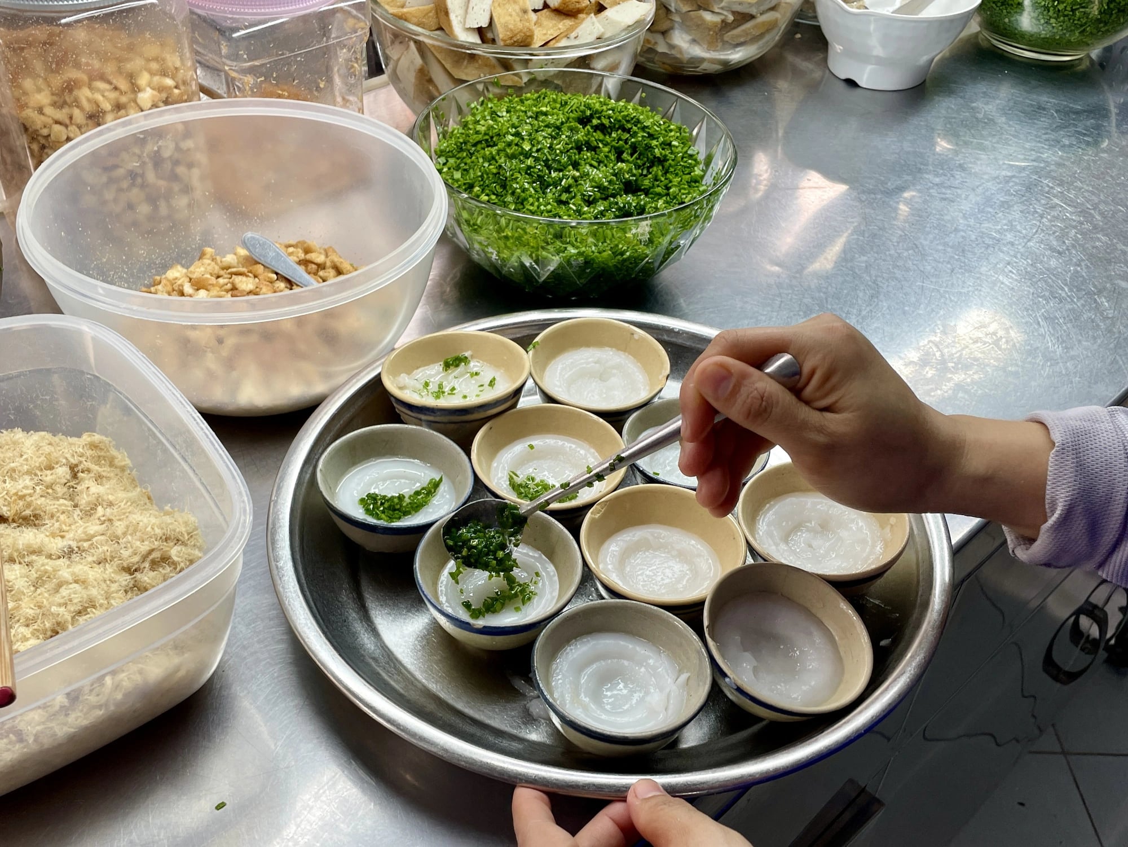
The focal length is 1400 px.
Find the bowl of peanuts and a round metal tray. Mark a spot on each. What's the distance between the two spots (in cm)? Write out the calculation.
Bowl of peanuts: at (188, 232), depth ≈ 88.3 cm
Round metal tray: at (498, 688), depth ≈ 70.4 cm
Difference across the image ≈ 32.5 cm
Depth difference = 88.3 − 70.4 = 17.9 cm
Straight-line distance = √(difference across the image² + depth difference²) = √(32.5² + 17.9²) = 37.1 cm
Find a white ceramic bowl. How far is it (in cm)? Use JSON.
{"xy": [636, 627], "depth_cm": 70.3}
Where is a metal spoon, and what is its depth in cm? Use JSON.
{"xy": [609, 465], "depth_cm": 74.5}
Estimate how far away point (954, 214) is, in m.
1.06
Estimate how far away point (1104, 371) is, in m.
0.92
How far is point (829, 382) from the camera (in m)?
0.68
